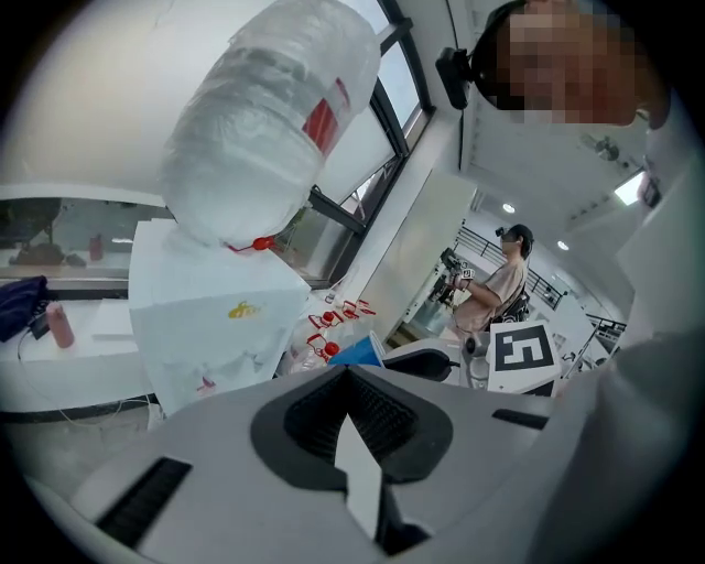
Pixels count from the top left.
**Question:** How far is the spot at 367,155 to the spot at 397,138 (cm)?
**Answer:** Approx. 29 cm

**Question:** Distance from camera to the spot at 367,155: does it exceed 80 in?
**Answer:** No

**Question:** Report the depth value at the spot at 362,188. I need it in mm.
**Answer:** Approx. 1522 mm

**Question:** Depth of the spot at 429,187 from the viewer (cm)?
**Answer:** Approx. 127 cm

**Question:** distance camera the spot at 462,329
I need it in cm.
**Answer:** Approx. 96 cm

